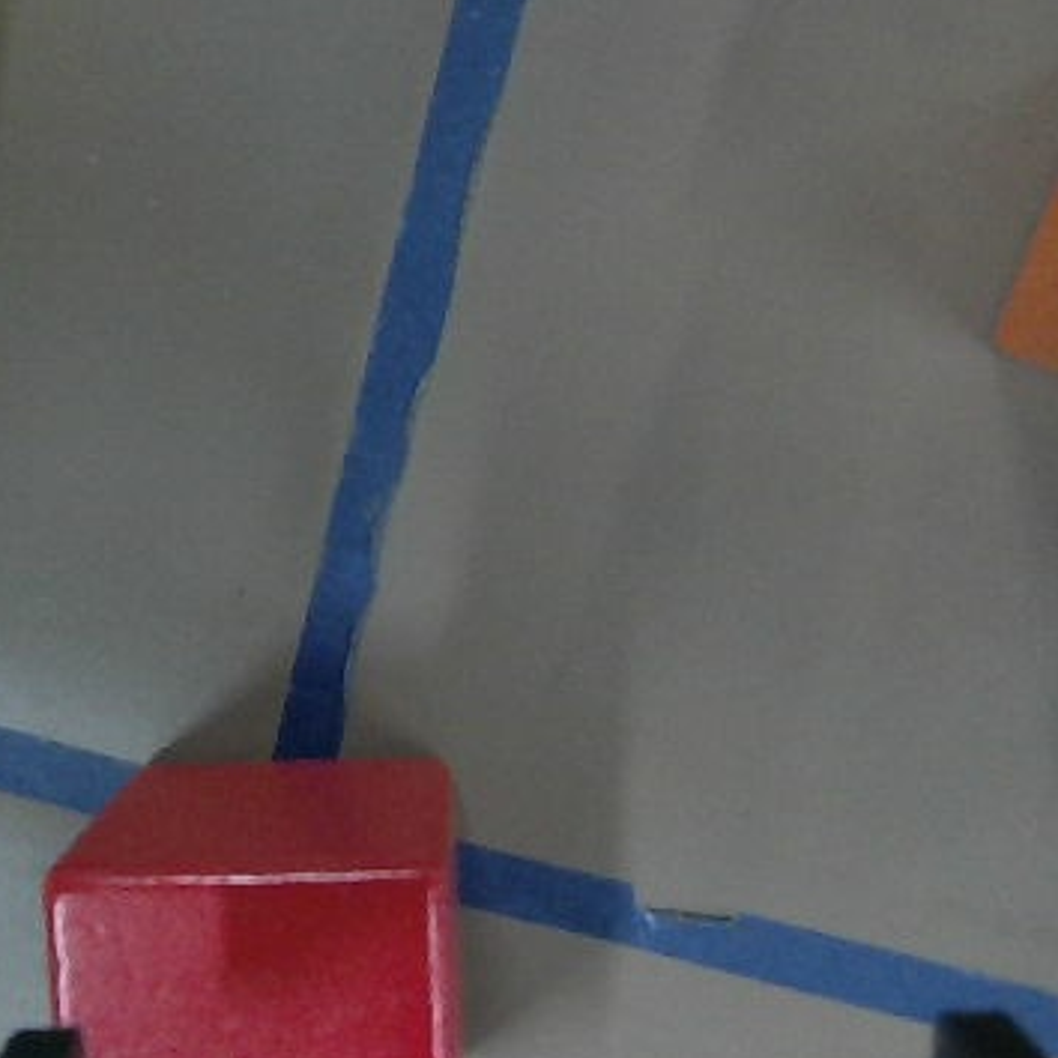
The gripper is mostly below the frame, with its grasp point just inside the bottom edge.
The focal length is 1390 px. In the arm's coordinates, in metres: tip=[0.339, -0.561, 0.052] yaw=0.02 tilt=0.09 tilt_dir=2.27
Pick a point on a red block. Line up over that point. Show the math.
Red block: pixel (258, 1032)
Going straight down, the gripper lands at: (497, 907)
Error right in the image ≈ -0.029 m
Error up in the image ≈ 0.000 m
Image right, in the arm's axes = (cos(yaw), sin(yaw)) = (cos(0.02), sin(0.02)) = (1.000, 0.020)
Image up, in the arm's axes = (-sin(yaw), cos(yaw)) = (-0.020, 1.000)
Move = error right × image right + error up × image up = -0.029 × (1.000, 0.020) + 0.000 × (-0.020, 1.000) = (-0.029, -0.001) m
New position = tip + move = (0.339, -0.561) + (-0.029, -0.001) = (0.310, -0.562) m
Distance to move = √((-0.029)² + (-0.001)²) = 0.029 m
Already lined up (within 0.02 m)? 0.029 ≥ 0.02, so no
